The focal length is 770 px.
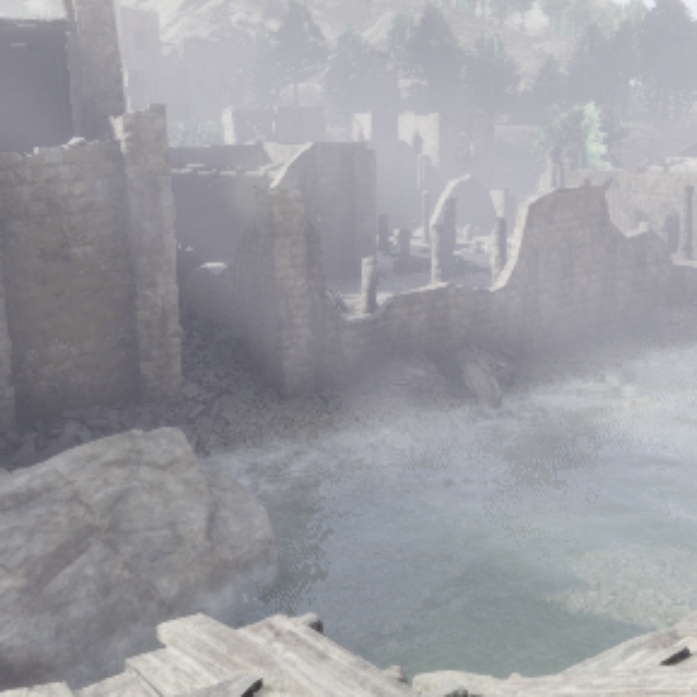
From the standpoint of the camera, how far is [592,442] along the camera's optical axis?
25731mm

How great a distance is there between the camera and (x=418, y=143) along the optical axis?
6976cm

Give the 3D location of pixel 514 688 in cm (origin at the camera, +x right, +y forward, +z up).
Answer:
(110, 543, -226)

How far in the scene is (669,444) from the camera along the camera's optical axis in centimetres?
2673

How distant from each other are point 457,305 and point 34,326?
632 inches

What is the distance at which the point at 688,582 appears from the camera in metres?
18.7

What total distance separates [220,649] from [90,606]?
29.1 ft

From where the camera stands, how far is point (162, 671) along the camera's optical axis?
654 centimetres

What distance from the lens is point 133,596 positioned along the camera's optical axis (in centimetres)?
1539

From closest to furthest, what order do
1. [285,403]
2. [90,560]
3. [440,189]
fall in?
[90,560], [285,403], [440,189]

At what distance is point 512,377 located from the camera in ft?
102

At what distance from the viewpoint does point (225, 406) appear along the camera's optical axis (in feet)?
85.5

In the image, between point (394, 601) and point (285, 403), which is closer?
point (394, 601)

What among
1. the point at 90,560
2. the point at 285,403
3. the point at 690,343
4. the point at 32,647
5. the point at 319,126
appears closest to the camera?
the point at 32,647

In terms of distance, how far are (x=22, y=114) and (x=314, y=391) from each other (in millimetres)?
15714

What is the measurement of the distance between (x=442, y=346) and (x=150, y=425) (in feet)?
40.8

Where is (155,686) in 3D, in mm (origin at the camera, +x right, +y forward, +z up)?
(-1548, 6279, -2656)

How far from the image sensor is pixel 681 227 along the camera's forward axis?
4293cm

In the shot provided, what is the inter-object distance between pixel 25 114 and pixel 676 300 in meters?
31.0

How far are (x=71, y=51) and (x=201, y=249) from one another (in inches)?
811

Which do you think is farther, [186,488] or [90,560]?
[186,488]

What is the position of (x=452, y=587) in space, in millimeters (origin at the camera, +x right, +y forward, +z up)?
(2332, 18347, -5417)
